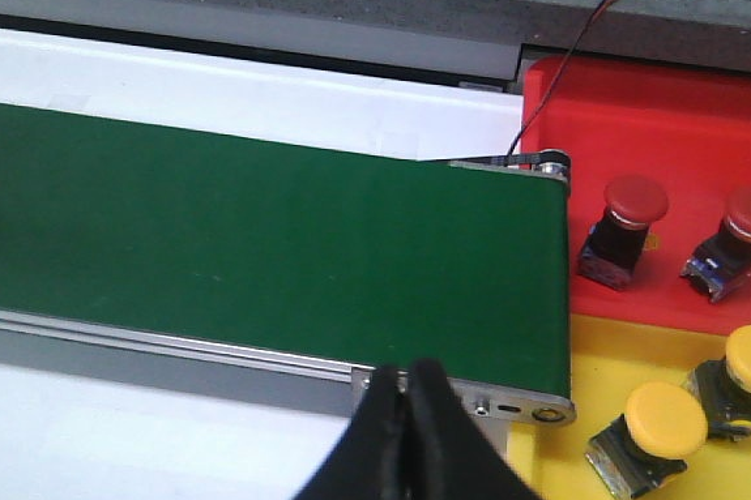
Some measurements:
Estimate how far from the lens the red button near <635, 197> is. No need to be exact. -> Roughly 39 centimeters from the viewpoint.
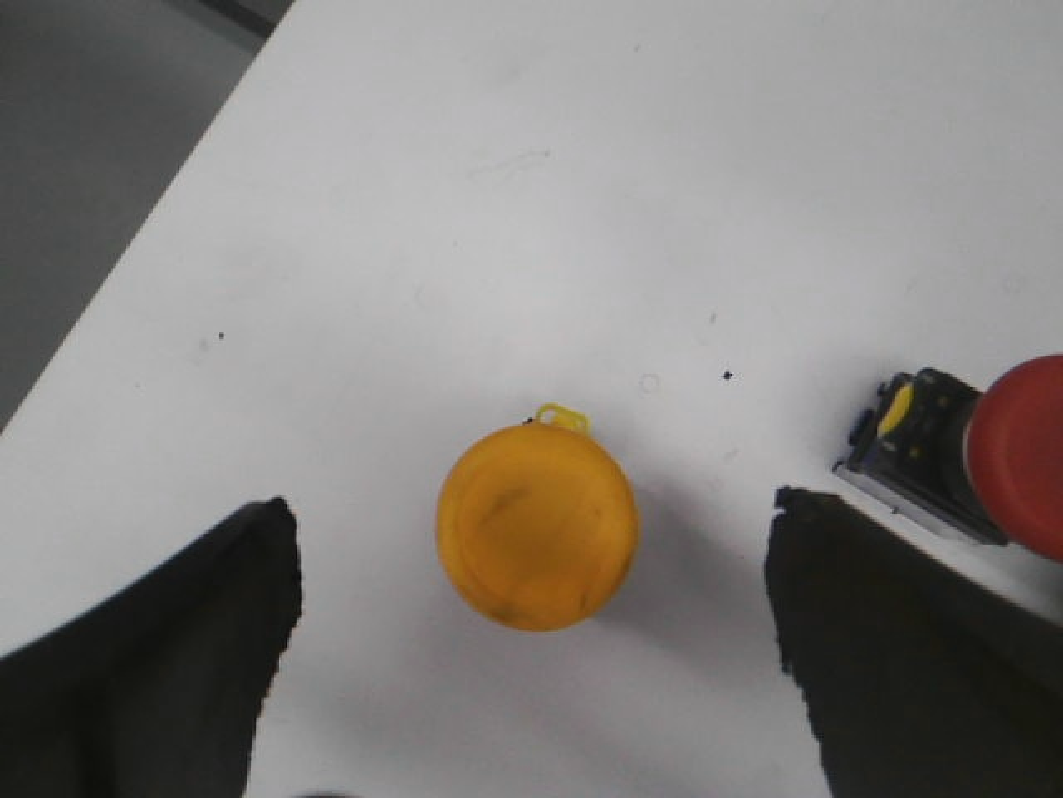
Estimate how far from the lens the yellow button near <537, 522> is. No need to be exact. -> Roughly 15 centimeters from the viewpoint.
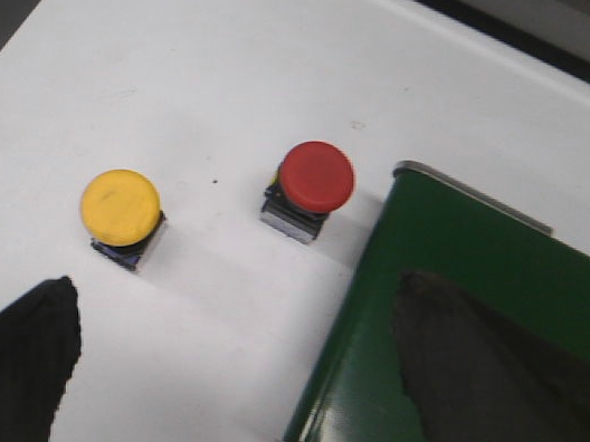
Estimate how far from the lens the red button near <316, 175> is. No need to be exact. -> Roughly 28 centimeters from the viewpoint.
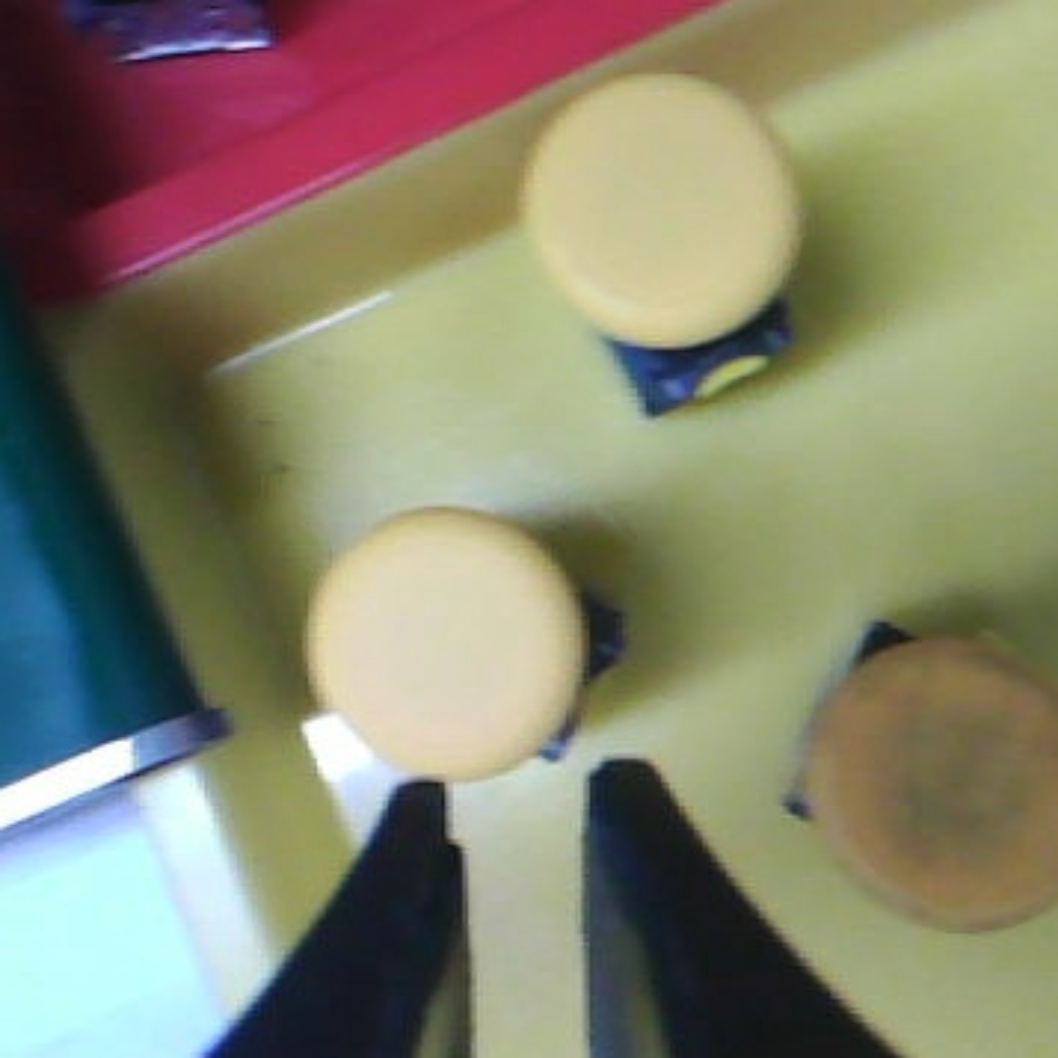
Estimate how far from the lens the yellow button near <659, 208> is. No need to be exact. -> Roughly 20 centimeters from the viewpoint.
